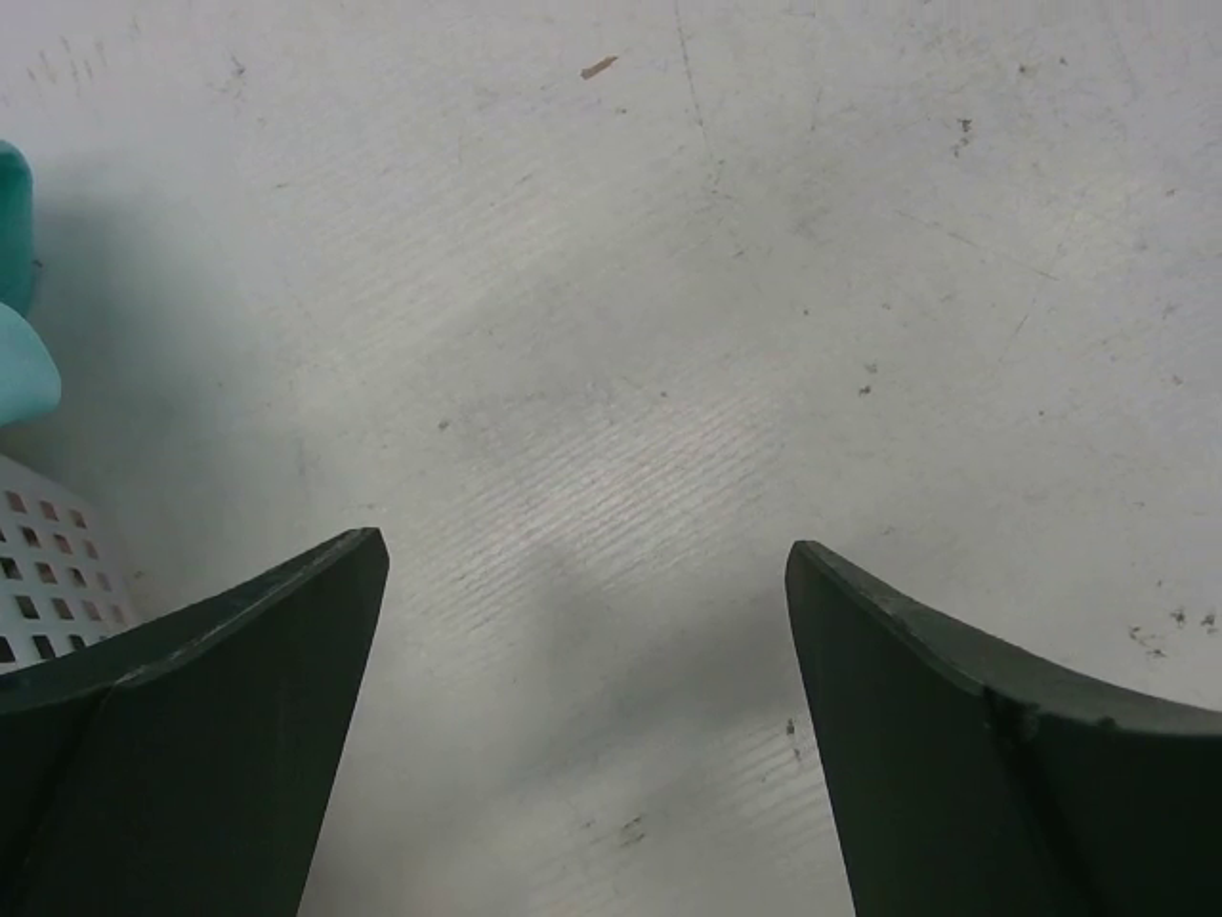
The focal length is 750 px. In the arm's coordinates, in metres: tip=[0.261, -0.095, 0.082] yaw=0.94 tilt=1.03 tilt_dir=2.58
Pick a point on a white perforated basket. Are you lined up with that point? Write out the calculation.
White perforated basket: pixel (65, 600)
Spot straight below the gripper: (623, 560)
Error right in the image ~ -0.139 m
Error up in the image ~ -0.013 m
Image right, in the arm's axes = (cos(yaw), sin(yaw)) = (cos(0.94), sin(0.94)) = (0.590, 0.808)
Image up, in the arm's axes = (-sin(yaw), cos(yaw)) = (-0.808, 0.590)
Move = error right * image right + error up * image up = -0.139 * (0.590, 0.808) + (-0.013) * (-0.808, 0.590) = (-0.072, -0.120) m
Goal = tip + move = (0.261, -0.095) + (-0.072, -0.120) = (0.189, -0.215) m
Length of the move = sqrt((-0.072)**2 + (-0.120)**2) = 0.140 m
Lined up (within 0.02 m)? 0.140 >= 0.02, so no
